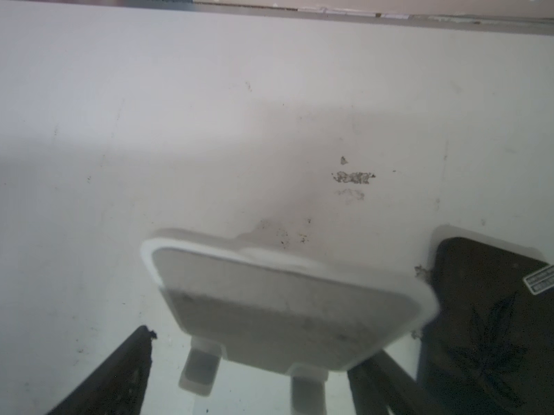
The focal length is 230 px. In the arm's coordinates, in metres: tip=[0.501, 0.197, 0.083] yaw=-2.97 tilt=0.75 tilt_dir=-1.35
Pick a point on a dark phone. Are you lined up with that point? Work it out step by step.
Dark phone: at (493, 323)
Spot straight below the gripper: (253, 314)
Gap right in the picture: about 0.151 m
Gap up in the picture: about -0.002 m
Picture right, in the arm's axes = (cos(yaw), sin(yaw)) = (cos(-2.97), sin(-2.97)) = (-0.985, -0.171)
Picture up, in the arm's axes = (-sin(yaw), cos(yaw)) = (0.171, -0.985)
Move = gap right * picture right + gap up * picture up = 0.151 * (-0.985, -0.171) + (-0.002) * (0.171, -0.985) = (-0.149, -0.024) m
Goal = tip + move = (0.501, 0.197) + (-0.149, -0.024) = (0.352, 0.173) m
Length of the move = sqrt((-0.149)^2 + (-0.024)^2) = 0.151 m
Lined up (within 0.02 m)? 0.151 >= 0.02, so no
